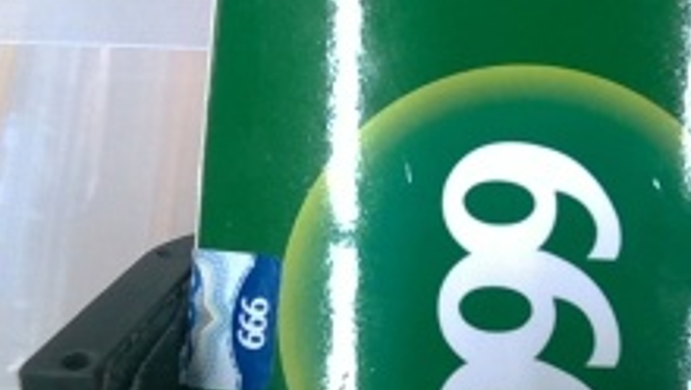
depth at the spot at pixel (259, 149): 7.9 cm
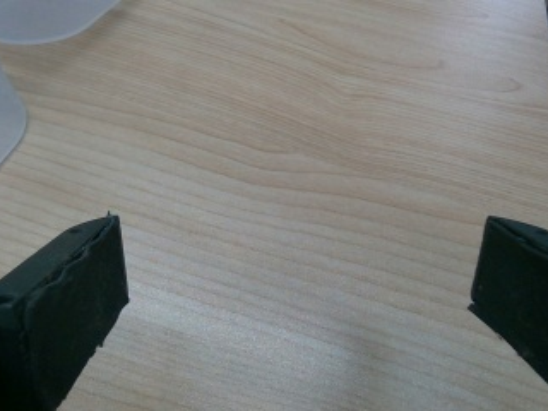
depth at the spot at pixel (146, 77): 19.2 cm
